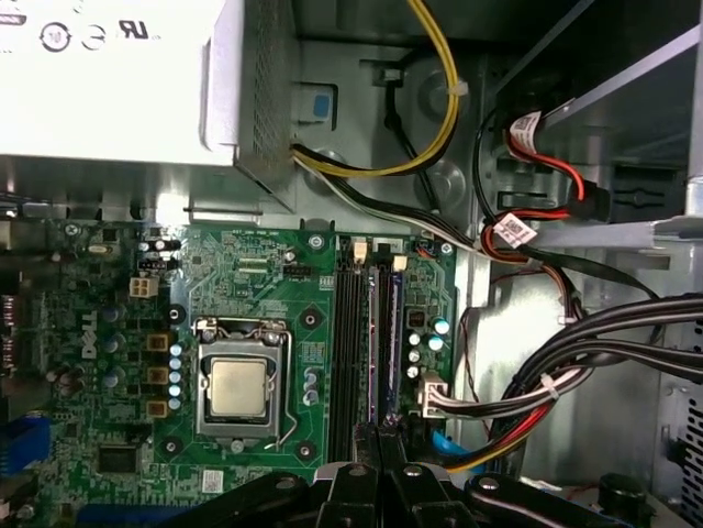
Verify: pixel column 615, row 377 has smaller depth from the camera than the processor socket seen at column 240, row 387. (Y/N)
N
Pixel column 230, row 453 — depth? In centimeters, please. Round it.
I'd estimate 24 cm.
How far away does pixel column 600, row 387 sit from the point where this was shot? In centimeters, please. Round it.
Maybe 27 cm.
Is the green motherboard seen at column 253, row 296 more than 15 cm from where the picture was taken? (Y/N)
Y
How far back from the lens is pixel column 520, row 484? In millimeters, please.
About 105 mm from the camera.
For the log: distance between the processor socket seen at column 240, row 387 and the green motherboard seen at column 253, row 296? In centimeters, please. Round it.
The distance is about 5 cm.
